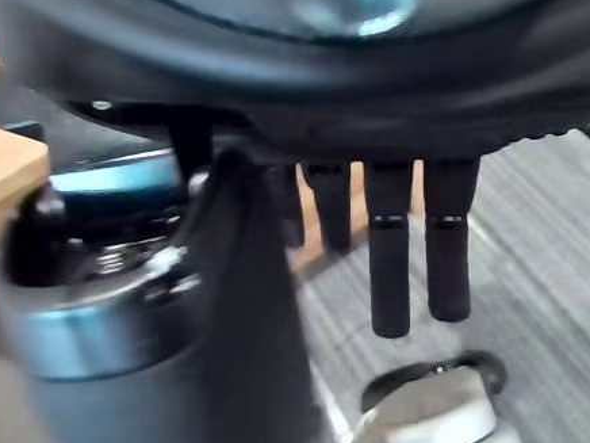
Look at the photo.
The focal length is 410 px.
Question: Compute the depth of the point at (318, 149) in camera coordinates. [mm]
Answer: about 74 mm

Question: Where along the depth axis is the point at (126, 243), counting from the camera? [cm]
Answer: about 6.4 cm

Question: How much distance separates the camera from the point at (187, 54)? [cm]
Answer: about 5.0 cm

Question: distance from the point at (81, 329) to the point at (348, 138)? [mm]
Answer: about 47 mm

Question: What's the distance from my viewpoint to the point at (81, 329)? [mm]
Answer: about 51 mm

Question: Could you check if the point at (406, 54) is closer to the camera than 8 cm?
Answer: yep

